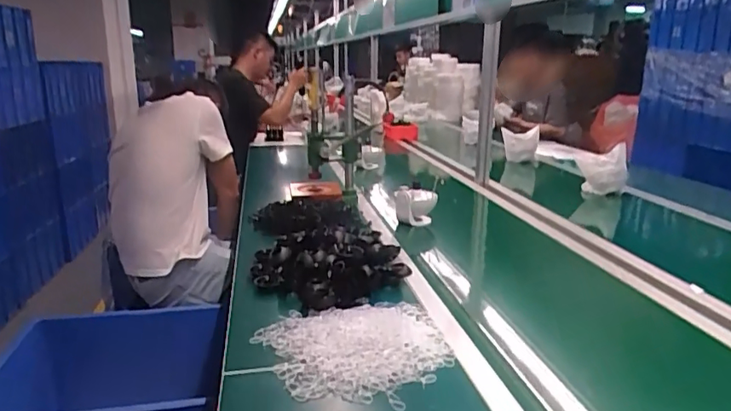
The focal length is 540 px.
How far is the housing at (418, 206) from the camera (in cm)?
154.1
